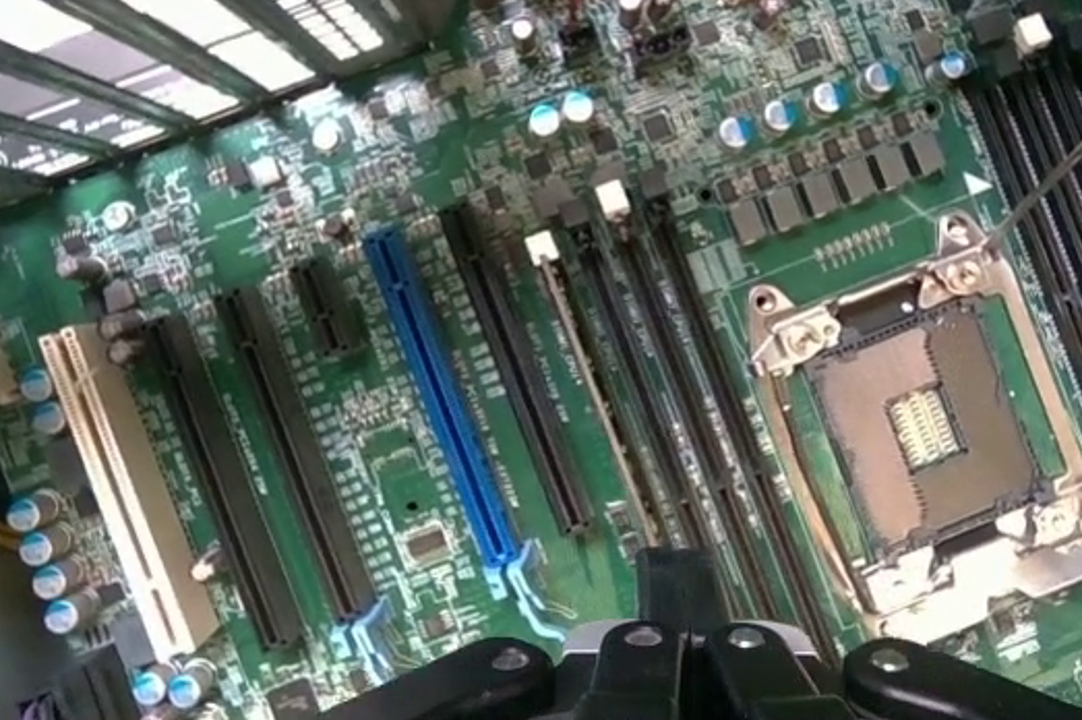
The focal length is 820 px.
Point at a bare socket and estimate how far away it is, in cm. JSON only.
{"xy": [921, 431], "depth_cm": 22.0}
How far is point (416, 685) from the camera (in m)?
0.086
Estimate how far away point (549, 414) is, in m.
0.210
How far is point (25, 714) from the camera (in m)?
0.186
